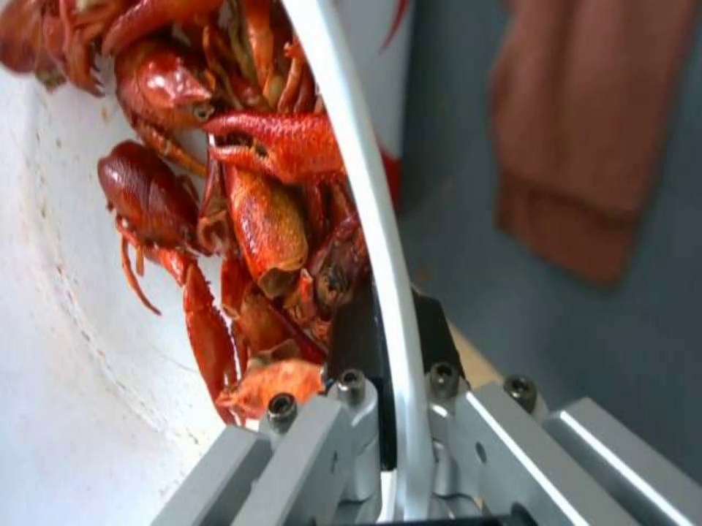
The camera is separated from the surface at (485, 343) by 16.6 in.
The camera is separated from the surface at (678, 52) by 8.7 in.
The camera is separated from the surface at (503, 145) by 12.7 in.
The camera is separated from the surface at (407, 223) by 18.6 in.
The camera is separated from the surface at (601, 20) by 9.0 in.
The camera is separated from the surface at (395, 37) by 14.2 in.
